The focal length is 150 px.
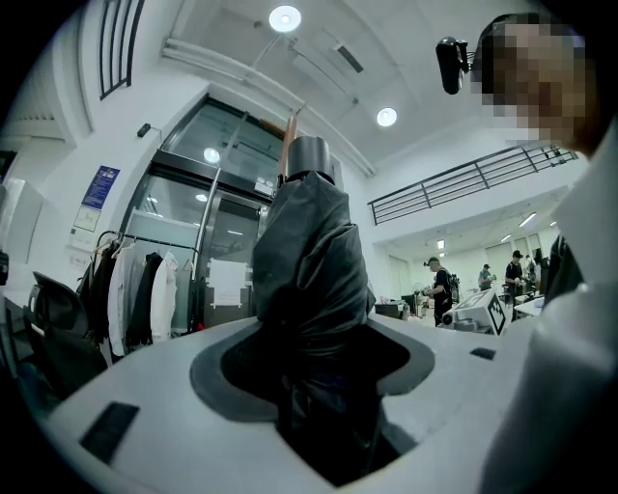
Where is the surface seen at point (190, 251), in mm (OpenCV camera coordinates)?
(-1262, 60, 1285)

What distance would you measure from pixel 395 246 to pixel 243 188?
16.513ft

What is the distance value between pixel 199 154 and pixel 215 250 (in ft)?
4.62

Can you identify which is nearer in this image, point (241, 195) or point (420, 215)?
point (241, 195)

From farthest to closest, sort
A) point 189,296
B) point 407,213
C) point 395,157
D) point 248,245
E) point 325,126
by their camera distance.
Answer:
point 395,157
point 407,213
point 325,126
point 248,245
point 189,296

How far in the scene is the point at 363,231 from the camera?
3449 mm

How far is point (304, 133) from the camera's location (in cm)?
269.9

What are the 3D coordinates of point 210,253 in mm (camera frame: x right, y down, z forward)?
(-1140, 88, 1484)

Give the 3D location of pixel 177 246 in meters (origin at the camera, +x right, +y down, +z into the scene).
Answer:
(-1.229, 0.008, 1.070)

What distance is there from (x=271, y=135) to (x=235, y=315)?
328.2 cm

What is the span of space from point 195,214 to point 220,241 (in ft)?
1.47

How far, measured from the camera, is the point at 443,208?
2589 mm

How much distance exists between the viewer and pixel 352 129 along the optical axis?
3.25 meters

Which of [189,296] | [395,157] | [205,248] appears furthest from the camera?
[395,157]

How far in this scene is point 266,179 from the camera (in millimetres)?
2262

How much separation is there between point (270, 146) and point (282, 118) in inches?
25.57

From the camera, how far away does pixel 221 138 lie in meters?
1.81

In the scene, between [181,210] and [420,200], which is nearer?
[181,210]

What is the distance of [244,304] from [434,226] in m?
3.91

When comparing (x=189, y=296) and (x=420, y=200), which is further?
(x=420, y=200)

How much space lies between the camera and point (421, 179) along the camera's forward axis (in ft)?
9.87

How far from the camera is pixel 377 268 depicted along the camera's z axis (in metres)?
3.58

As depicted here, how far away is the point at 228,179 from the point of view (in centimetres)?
168.3
